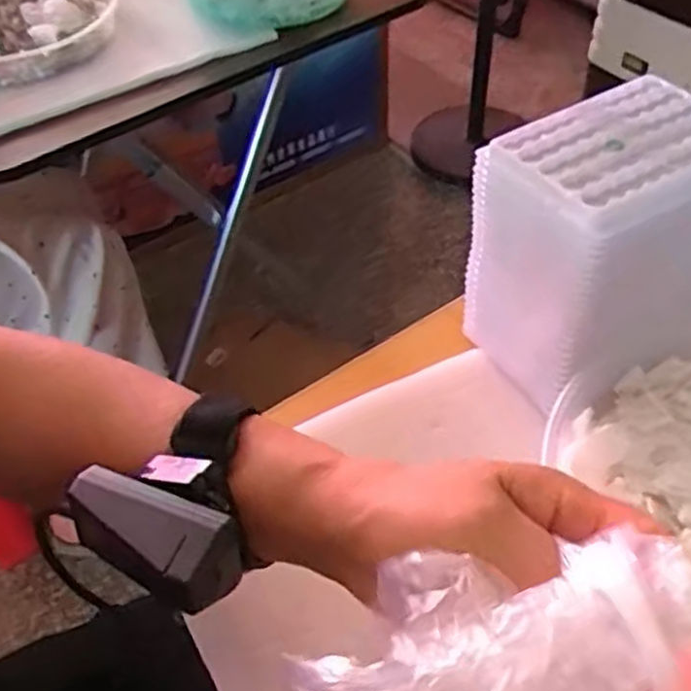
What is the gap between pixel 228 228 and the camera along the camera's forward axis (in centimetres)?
102.1

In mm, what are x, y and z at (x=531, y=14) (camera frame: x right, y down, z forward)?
(529, -944, 2180)

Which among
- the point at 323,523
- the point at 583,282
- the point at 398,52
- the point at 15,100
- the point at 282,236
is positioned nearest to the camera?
the point at 323,523

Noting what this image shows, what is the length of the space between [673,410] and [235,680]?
0.29 metres

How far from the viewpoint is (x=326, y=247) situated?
5.379ft

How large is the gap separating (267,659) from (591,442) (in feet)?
0.69

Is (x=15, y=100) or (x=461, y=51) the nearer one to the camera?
(x=15, y=100)

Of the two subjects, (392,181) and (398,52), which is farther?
(398,52)

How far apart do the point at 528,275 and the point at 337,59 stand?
3.829 ft

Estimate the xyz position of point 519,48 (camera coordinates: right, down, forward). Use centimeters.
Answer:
(48.2, -82.2, 211.3)

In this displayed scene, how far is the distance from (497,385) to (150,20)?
68.4 cm

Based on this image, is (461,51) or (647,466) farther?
(461,51)

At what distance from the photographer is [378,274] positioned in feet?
5.38

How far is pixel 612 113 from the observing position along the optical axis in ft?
1.39

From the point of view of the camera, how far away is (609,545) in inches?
9.24

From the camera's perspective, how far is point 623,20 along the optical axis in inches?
51.30

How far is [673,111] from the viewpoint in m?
0.42

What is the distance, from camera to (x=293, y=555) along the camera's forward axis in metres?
0.31

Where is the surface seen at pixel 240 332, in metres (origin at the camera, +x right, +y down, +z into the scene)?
(-0.205, -0.024, 1.472)

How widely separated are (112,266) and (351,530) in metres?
0.79

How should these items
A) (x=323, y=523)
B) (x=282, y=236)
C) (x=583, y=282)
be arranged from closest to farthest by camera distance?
(x=323, y=523)
(x=583, y=282)
(x=282, y=236)

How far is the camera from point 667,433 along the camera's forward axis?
0.43m

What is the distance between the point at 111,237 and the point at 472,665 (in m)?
0.87
